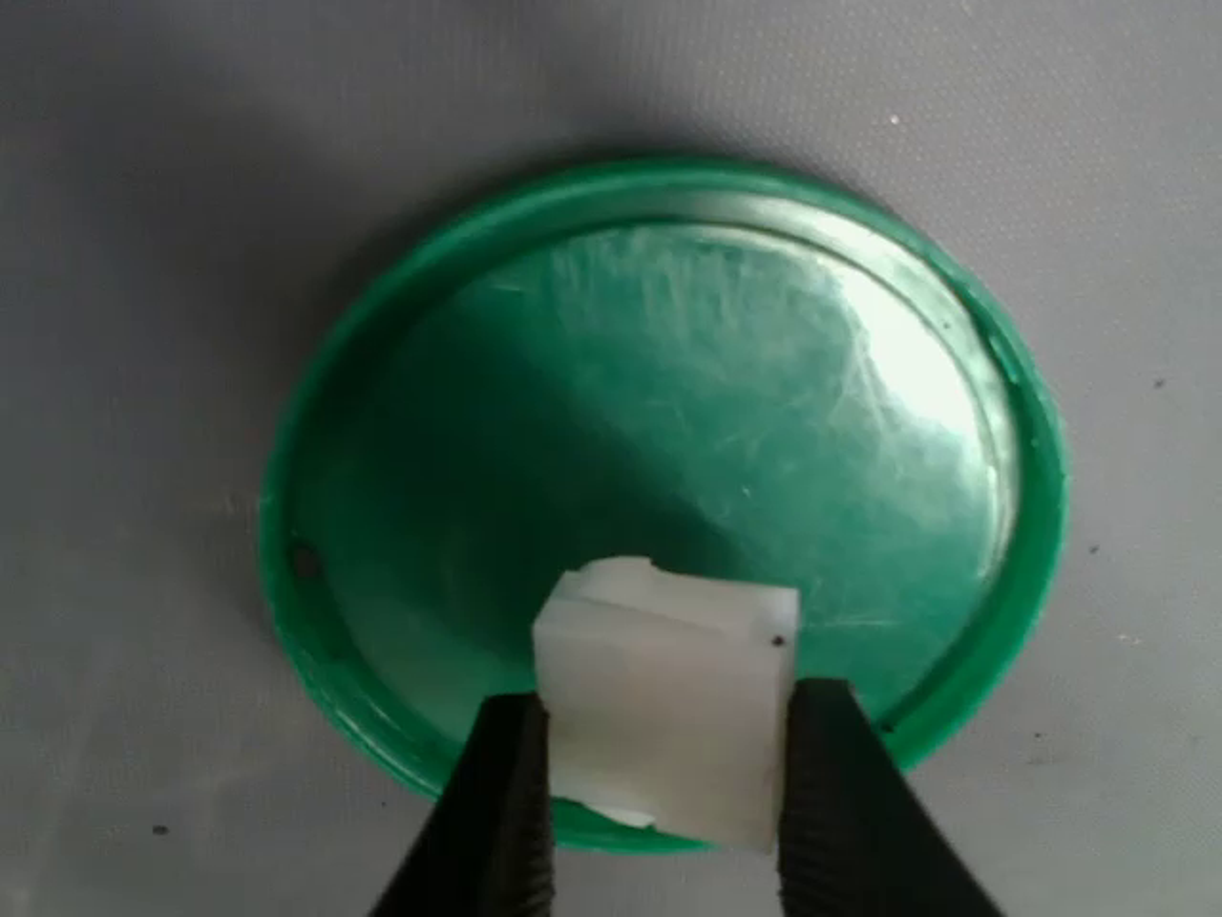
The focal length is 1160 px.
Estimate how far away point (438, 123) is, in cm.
11.0
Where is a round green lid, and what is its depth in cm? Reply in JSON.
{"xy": [659, 461], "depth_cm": 12.6}
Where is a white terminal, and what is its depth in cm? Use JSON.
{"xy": [667, 723], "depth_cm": 11.7}
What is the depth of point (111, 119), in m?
0.108
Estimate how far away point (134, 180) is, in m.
0.111
